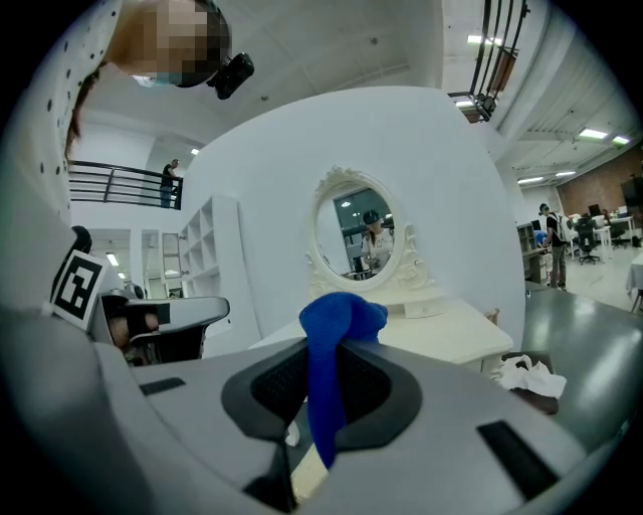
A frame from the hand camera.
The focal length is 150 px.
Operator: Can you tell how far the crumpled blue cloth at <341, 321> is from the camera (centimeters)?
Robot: approx. 10 centimeters
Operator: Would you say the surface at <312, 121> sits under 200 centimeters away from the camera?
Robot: yes
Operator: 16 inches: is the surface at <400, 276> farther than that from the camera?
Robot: yes
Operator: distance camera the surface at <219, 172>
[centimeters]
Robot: approx. 144 centimeters
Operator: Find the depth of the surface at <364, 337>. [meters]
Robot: approx. 0.10 meters
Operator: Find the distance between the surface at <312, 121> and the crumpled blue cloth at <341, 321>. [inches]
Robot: approx. 52 inches
